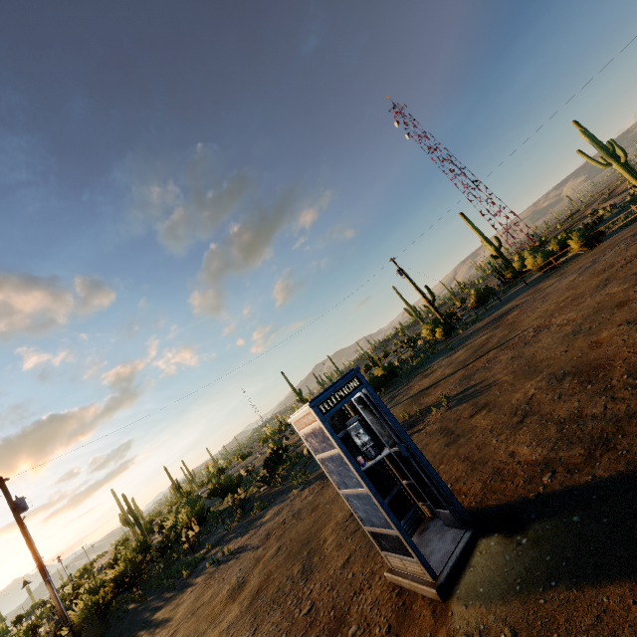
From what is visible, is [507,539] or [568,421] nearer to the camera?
[507,539]

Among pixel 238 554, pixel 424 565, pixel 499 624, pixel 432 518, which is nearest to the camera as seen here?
pixel 499 624

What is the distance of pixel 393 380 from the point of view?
22703 millimetres

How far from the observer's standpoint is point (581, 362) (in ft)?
22.1

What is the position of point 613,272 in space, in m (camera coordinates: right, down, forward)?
(10.09, -1.58, 10.89)

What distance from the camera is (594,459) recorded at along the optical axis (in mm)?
4059

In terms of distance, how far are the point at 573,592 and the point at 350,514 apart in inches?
215

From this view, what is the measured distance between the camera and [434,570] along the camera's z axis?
3.95 metres

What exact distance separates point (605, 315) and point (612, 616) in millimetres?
7807

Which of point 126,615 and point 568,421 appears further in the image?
point 126,615

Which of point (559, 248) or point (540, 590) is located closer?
point (540, 590)

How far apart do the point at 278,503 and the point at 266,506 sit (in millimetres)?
1009

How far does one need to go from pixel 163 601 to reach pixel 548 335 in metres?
16.0

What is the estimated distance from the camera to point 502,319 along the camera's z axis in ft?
58.8

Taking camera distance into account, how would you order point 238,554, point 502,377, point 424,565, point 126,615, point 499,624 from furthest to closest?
point 126,615 > point 238,554 > point 502,377 > point 424,565 > point 499,624

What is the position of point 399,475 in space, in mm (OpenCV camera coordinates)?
(1322, 2555, 5191)

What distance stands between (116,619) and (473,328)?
2441cm

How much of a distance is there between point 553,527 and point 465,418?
4852 mm

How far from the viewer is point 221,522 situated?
17.6 m

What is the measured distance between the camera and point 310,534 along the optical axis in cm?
827

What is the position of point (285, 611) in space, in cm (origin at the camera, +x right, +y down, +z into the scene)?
(-60, 523, 569)

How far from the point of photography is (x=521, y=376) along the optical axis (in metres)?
8.30

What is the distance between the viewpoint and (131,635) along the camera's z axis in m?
10.3
